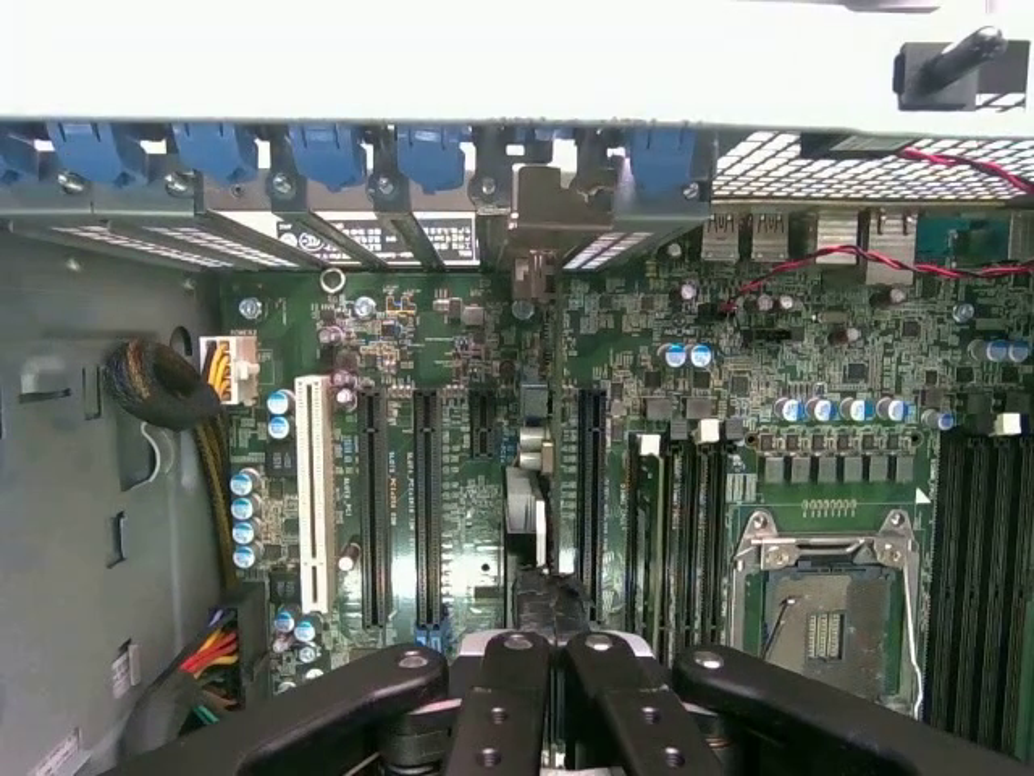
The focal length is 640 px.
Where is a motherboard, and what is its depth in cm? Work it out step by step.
Location: (701, 448)
Opposite edges: (232, 442), (1021, 472)
Size in pixels = sqrt((1021 - 232)**2 + (472 - 442)**2) = 790 px
Actual size ~ 30.6 cm
Distance from the camera = focal length * actual size / size in pixels = 640 * 30.6 / 790 = 24.8 cm
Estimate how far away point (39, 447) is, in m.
0.150
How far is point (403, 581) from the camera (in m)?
0.242
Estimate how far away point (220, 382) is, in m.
0.206
